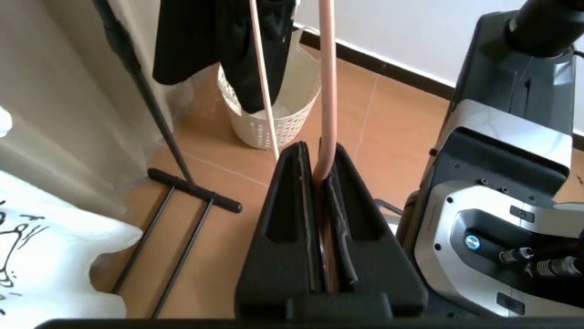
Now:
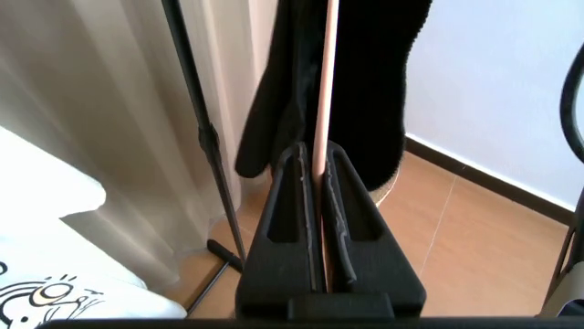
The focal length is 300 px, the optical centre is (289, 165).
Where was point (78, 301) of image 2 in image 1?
[17, 230]
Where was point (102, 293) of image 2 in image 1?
[43, 217]
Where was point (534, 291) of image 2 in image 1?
hidden
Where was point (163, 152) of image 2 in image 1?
[70, 72]
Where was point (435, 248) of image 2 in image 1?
[364, 141]
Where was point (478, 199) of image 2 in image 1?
[398, 94]
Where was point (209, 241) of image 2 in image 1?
[149, 170]
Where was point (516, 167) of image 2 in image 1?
[428, 58]
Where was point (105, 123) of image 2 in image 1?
out of view
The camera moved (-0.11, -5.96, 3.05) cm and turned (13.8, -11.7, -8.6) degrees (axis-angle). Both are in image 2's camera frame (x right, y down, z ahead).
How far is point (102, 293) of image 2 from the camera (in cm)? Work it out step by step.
Match in image 1: (43, 217)
Lens distortion: small
Corrected for the turn = (43, 217) rotated by (-13.8, 11.7, 8.6) degrees = (113, 252)
Shift in y = 252 - 293 = -41 px
Pixels from centre = 252 - 165 = 87 px
Depth = (focal length * move down - pixels from centre * move ahead) / shift = (300 * (-5.96) - 87 * 3.05) / (-41) = (-1788 - 265.35) / (-41) = -2053.35 / (-41) = 50.1 cm
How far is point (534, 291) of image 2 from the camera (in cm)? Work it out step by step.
Match in image 1: hidden, so can't triangulate
Depth by eye ≈ 119.0 cm
